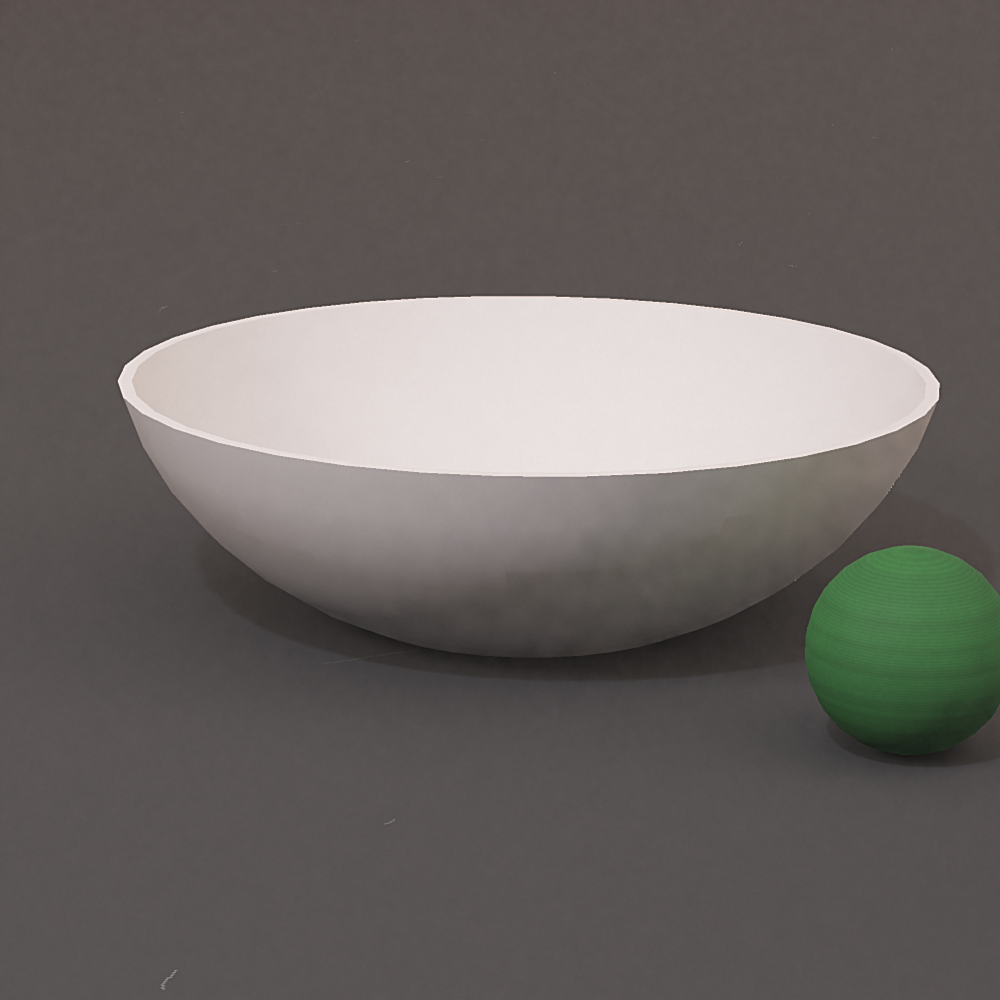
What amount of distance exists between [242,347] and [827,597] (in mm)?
199

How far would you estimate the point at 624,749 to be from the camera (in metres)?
0.584

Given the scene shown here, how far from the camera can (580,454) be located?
0.738 metres

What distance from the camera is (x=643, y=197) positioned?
1247mm

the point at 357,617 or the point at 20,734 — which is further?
the point at 357,617

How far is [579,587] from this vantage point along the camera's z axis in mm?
598

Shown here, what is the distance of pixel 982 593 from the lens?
0.569 meters

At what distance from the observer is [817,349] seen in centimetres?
71.7

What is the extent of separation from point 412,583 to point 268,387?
13.2 centimetres

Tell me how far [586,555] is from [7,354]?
0.390 metres

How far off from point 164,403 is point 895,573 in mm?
194

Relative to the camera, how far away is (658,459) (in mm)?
732

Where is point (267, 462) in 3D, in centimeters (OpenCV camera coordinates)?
(-4.7, -0.8, 59.5)

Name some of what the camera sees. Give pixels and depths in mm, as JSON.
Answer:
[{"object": "ball", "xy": [906, 650], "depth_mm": 560}]

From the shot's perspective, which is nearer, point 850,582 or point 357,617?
point 850,582

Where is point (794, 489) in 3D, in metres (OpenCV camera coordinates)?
(0.060, -0.002, 0.599)

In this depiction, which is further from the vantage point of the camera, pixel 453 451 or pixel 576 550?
pixel 453 451

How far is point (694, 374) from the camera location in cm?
73.8
